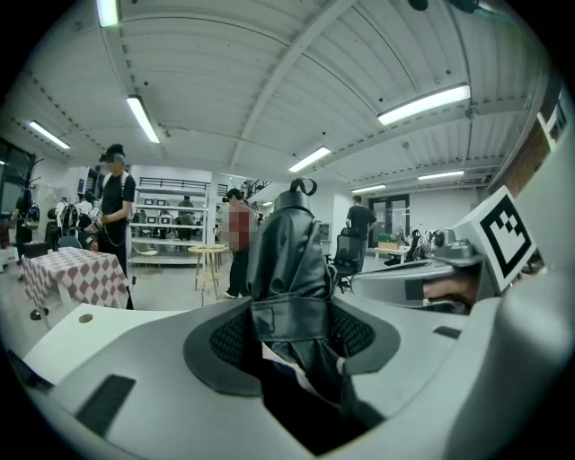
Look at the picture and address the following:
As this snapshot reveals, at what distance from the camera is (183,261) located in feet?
8.42

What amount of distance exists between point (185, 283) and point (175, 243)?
111.4cm

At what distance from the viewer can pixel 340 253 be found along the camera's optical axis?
237.8 cm

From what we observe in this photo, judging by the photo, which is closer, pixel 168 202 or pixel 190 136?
pixel 190 136

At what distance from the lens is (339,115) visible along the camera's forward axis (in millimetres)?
1661

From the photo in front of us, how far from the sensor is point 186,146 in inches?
94.62

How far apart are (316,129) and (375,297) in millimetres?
2705

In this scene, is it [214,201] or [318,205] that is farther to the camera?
[318,205]

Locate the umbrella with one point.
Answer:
(287, 269)

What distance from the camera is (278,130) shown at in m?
2.15

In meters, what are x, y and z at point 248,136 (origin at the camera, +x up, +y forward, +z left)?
(1.799, 2.277, 0.786)

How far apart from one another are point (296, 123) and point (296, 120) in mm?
71

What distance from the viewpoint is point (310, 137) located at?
7.498 feet

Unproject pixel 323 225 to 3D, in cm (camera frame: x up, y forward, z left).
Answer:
(12.3, 460.9, -121.1)

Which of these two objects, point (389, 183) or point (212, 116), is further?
point (389, 183)

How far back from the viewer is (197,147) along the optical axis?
2512 millimetres

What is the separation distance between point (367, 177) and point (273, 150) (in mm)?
3018

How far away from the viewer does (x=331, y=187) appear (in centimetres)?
436.2
